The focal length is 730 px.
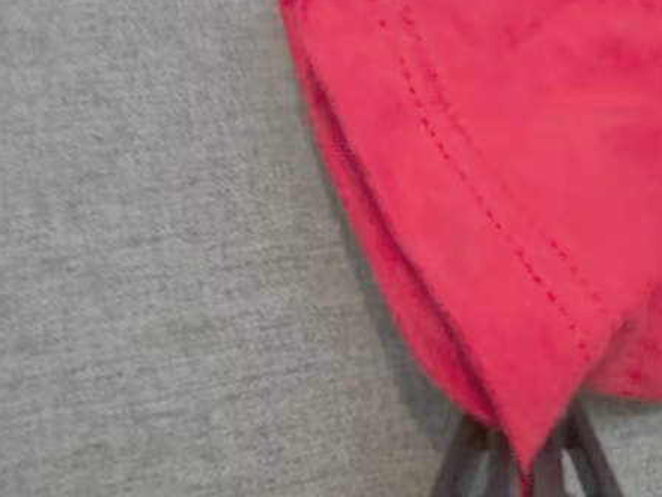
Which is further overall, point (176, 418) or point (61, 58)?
point (61, 58)

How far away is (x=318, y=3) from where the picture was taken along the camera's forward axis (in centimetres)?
14.3

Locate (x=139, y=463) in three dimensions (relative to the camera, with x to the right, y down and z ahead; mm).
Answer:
(-28, 32, 116)

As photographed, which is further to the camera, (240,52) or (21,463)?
(240,52)

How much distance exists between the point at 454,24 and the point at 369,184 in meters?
0.037

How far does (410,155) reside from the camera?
0.409 ft

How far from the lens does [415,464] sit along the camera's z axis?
0.113 m

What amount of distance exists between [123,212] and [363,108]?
42 millimetres

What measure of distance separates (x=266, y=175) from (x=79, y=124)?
31 mm

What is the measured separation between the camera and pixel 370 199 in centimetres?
12.6

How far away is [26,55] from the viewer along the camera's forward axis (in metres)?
0.148

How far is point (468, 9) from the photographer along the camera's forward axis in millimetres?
139

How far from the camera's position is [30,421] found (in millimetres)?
119

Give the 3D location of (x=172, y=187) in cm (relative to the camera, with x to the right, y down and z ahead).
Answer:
(-2.5, -1.0, 13.5)

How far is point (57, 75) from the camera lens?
0.146 meters

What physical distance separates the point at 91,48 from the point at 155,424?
69mm

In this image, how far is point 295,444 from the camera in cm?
11.5

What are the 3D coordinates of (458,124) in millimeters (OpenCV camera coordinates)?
(22, -21, 128)

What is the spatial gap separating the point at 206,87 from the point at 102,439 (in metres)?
0.063
